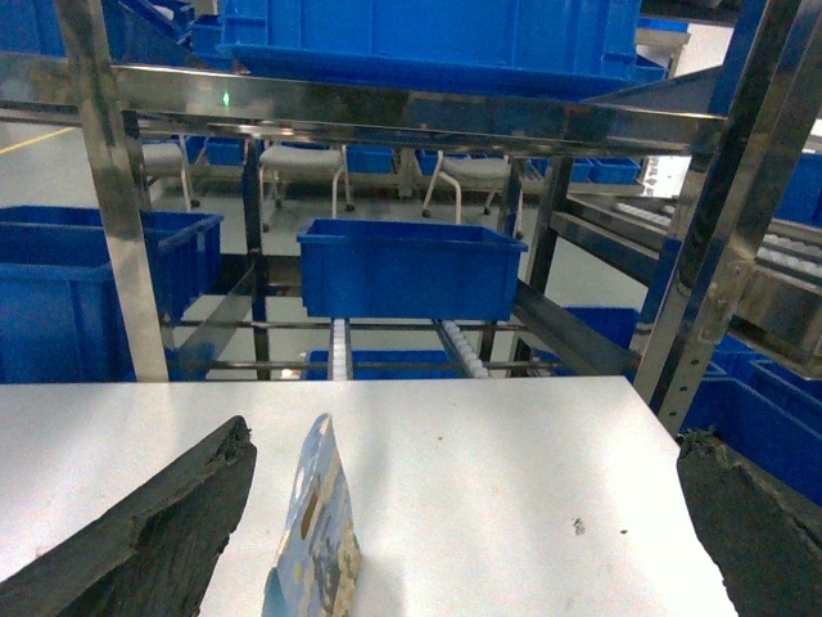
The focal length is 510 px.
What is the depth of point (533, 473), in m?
0.53
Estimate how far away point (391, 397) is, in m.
0.63
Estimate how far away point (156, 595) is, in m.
0.07
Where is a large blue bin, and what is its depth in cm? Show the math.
Pixel: (366, 269)
Opposite edges: (302, 267), (516, 274)
Size in pixels = sqrt((516 - 302)^2 + (274 - 267)^2) = 214 px
Actual size: about 44.4 cm
Distance from the camera = focal length * actual size / size in pixels = 510 * 44.4 / 214 = 105.8 cm
